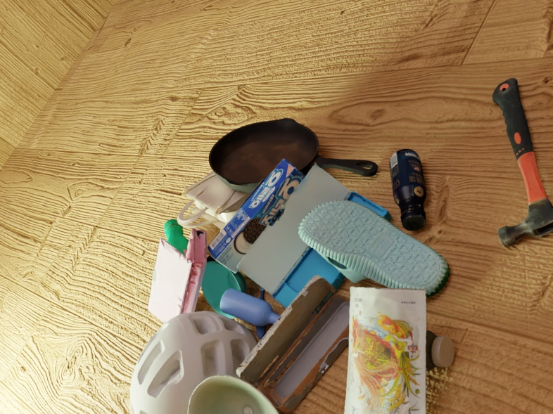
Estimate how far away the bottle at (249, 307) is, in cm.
118.6
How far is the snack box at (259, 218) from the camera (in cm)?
120.1
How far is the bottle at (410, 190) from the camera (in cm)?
111.3
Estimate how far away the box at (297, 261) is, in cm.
116.4
